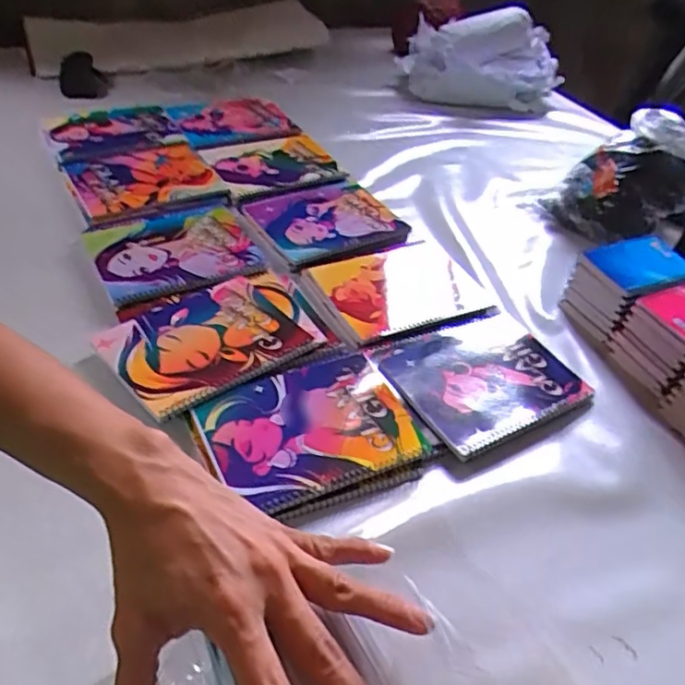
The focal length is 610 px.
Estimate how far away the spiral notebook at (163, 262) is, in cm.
77.4
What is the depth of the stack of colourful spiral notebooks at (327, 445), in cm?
59.7
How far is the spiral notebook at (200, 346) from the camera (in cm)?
68.2
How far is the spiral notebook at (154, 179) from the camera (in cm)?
88.3
